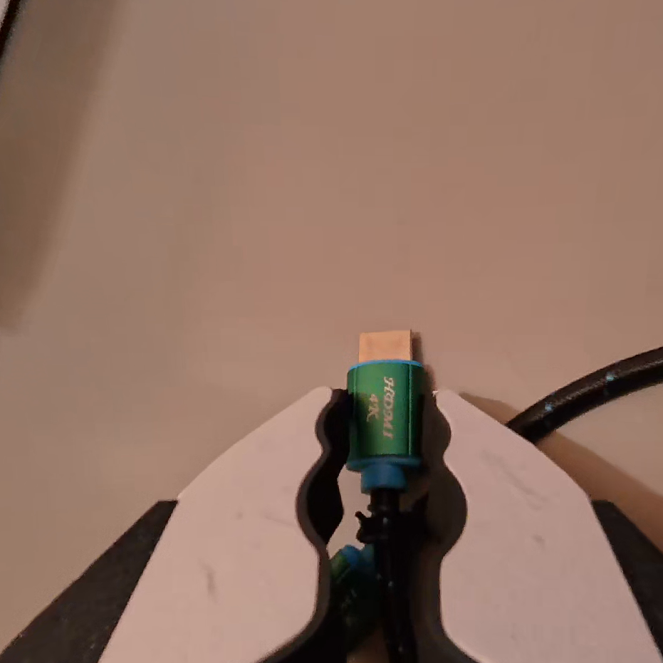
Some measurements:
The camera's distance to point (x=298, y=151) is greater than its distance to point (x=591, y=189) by 0.047 m.
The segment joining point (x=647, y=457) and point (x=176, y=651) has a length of 0.103 m.
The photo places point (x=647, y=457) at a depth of 0.117 m.
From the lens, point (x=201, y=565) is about 0.078 m away.
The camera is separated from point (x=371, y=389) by 0.132 m.
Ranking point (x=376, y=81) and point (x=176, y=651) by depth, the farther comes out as point (x=376, y=81).
